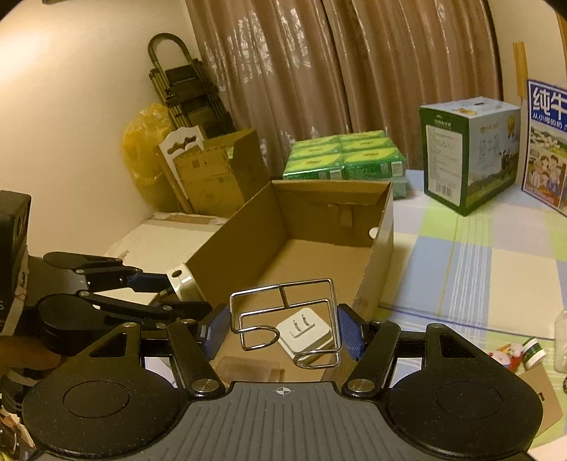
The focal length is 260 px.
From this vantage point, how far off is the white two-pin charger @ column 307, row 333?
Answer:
317 mm
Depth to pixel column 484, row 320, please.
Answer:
274 mm
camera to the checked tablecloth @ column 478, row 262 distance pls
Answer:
351 mm
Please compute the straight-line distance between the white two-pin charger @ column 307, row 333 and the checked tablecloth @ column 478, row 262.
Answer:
306 mm
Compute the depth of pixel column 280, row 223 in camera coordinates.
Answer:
501 mm
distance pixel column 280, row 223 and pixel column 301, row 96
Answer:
1309 mm
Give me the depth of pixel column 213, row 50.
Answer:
1521 mm
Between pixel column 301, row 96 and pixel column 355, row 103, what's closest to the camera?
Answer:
Pixel column 355, row 103
